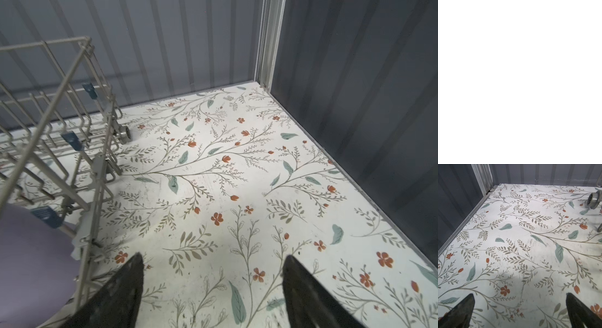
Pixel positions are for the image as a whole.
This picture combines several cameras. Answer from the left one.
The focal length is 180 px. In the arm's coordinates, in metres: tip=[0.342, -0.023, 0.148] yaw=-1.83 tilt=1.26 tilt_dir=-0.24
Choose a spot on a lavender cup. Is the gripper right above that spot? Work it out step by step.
Lavender cup: at (16, 255)
Spot straight below the gripper: (218, 310)
Offset right in the picture ≈ -0.129 m
Offset up in the picture ≈ 0.013 m
Picture right, in the arm's axes = (cos(yaw), sin(yaw)) = (cos(-1.83), sin(-1.83)) = (-0.256, -0.967)
Picture up, in the arm's axes = (-sin(yaw), cos(yaw)) = (0.967, -0.256)
Move = offset right * picture right + offset up * picture up = -0.129 * (-0.256, -0.967) + 0.013 * (0.967, -0.256) = (0.046, 0.121) m
Goal = tip + move = (0.342, -0.023) + (0.046, 0.121) = (0.388, 0.098) m
Distance to move = sqrt(0.046^2 + 0.121^2) = 0.129 m
Lined up (within 0.02 m)? 0.129 >= 0.02, so no
